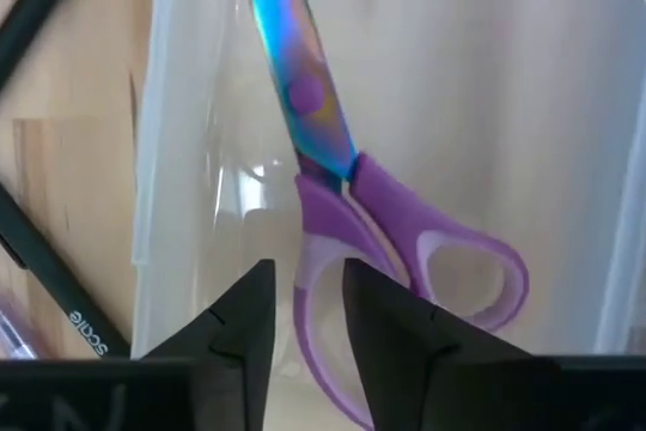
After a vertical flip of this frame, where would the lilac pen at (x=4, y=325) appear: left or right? Left
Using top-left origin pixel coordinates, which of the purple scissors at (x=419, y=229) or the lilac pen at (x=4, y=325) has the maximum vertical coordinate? The lilac pen
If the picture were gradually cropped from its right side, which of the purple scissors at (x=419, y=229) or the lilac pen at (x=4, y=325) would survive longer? The lilac pen
